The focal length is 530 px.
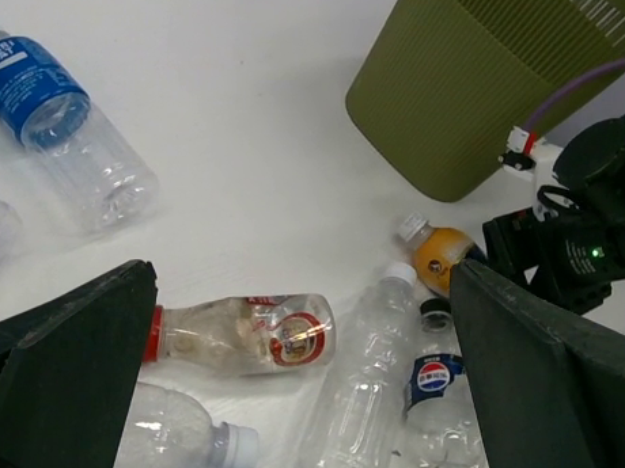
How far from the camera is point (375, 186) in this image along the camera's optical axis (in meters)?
0.593

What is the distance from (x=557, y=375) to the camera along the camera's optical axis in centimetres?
8.1

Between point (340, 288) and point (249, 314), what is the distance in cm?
11.5

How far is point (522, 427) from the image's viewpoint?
0.097m

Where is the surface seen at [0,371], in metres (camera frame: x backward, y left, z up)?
(-0.079, 0.046, -0.020)

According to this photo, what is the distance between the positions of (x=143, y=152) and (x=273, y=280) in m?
0.165

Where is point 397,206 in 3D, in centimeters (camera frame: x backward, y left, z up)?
(-58.9, -9.4, 3.1)

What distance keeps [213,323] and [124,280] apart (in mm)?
272

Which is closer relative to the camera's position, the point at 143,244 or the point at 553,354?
the point at 553,354

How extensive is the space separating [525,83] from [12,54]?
429 millimetres

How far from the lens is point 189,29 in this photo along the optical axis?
1.967ft

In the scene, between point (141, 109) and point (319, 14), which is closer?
point (141, 109)

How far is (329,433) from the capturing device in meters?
0.383

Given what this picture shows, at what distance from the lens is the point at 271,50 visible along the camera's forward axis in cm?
64.0

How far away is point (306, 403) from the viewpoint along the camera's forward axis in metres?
0.426

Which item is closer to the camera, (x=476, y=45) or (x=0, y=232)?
(x=0, y=232)

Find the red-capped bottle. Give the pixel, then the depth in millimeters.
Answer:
(241, 333), 396 millimeters

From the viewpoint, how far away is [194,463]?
1.092 ft
